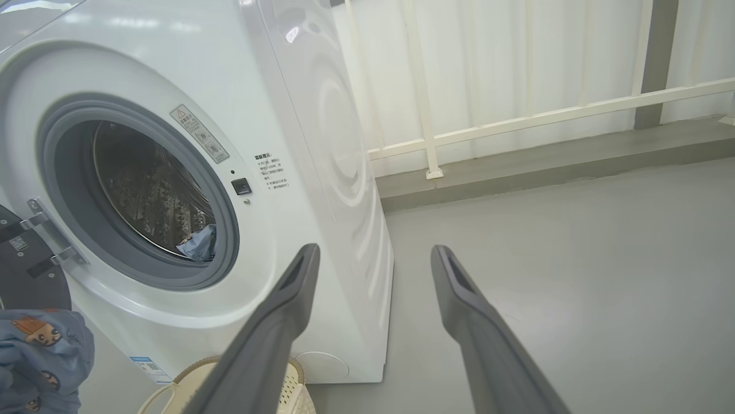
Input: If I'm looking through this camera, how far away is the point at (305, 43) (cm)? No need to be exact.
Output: Close to 41 cm.
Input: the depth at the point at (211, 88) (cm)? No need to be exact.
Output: Somewhere near 31 cm.
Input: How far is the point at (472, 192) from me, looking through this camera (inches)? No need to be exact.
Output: Around 45 in.
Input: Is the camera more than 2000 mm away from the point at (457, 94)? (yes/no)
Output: No
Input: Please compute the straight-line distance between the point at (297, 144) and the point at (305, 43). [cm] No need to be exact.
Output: 17 cm or so.
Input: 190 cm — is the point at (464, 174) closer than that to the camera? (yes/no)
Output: Yes
